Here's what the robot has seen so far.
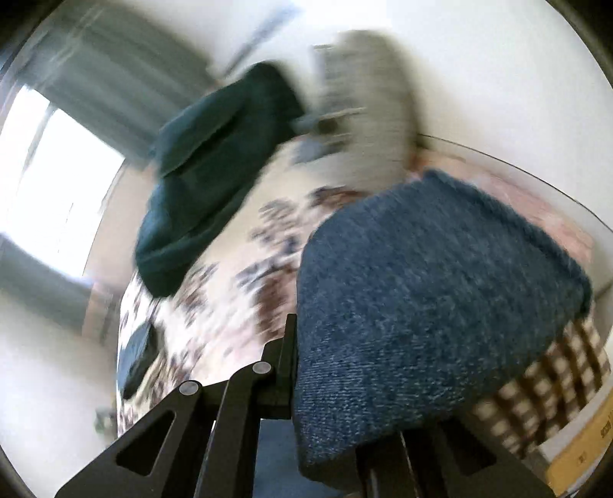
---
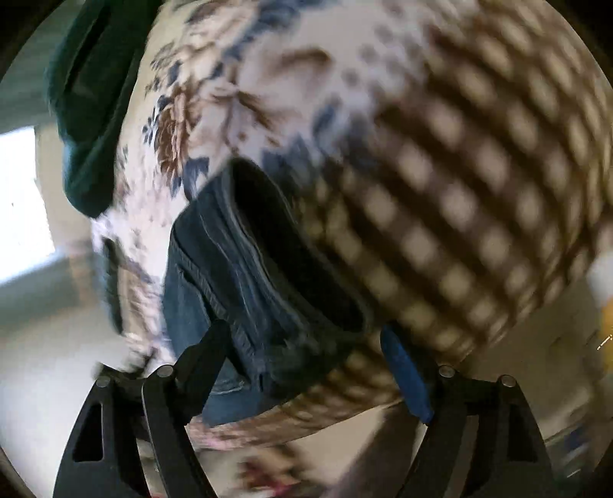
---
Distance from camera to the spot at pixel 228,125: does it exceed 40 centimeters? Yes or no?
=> no
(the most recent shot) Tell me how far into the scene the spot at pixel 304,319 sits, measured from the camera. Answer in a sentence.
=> The camera sees the spot at pixel 304,319 at a depth of 10.4 centimeters.
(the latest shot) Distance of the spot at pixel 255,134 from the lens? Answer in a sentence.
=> The image puts the spot at pixel 255,134 at a depth of 16.2 centimeters.
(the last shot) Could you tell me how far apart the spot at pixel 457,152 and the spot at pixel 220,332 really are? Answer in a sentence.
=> Taking depth into account, the spot at pixel 457,152 and the spot at pixel 220,332 are 14.2 centimeters apart.
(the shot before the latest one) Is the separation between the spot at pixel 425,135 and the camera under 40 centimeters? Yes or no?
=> yes
